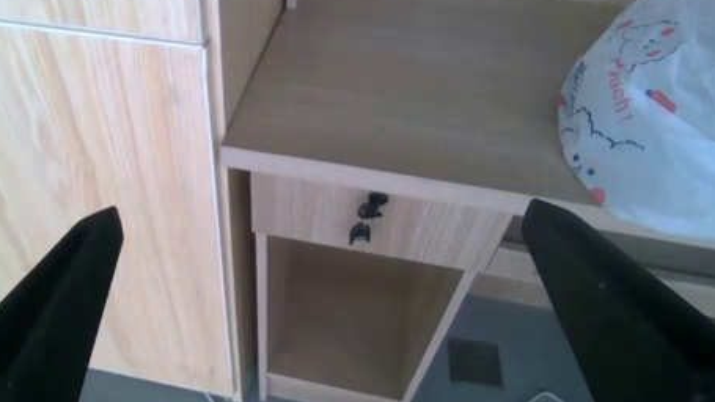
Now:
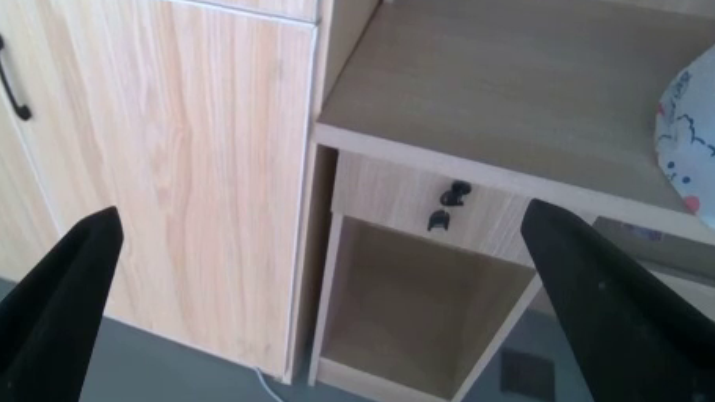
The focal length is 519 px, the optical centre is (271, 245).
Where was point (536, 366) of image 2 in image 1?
[482, 353]
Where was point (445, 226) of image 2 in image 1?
[367, 238]
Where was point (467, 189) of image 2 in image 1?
[384, 200]
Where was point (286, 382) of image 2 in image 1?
[237, 401]
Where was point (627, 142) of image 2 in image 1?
[535, 136]
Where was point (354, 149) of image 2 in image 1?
[265, 170]
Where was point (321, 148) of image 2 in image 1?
[231, 171]
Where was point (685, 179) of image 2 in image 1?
[590, 171]
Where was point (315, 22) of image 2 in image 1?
[202, 44]
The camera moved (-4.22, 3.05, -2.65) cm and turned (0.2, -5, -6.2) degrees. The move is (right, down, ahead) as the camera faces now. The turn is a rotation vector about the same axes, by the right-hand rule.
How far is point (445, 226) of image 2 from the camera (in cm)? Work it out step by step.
Same point in image 1: (367, 238)
Lens distortion: small
Without the rotation = (367, 238) rotated by (-0.2, 5, 6.2) degrees = (415, 253)
Shift in x = 415 - 445 = -30 px
Pixels from centre = 415 - 271 = 144 px
Depth = (focal length × move right - pixels from centre × move ahead) / shift = (519 × (-4.22) - 144 × (-2.65)) / (-30) = (-2190.18 - (-381.6)) / (-30) = -1808.58 / (-30) = 60.3 cm
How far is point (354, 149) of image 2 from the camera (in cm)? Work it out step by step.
Same point in image 1: (265, 170)
Lens distortion: small
Without the rotation = (265, 170) rotated by (-0.2, 5, 6.2) degrees = (318, 174)
Shift in x = 318 - 354 = -36 px
Pixels from centre = 318 - 271 = 47 px
Depth = (focal length × move right - pixels from centre × move ahead) / shift = (519 × (-4.22) - 47 × (-2.65)) / (-36) = (-2190.18 - (-124.55)) / (-36) = -2065.63 / (-36) = 57.4 cm
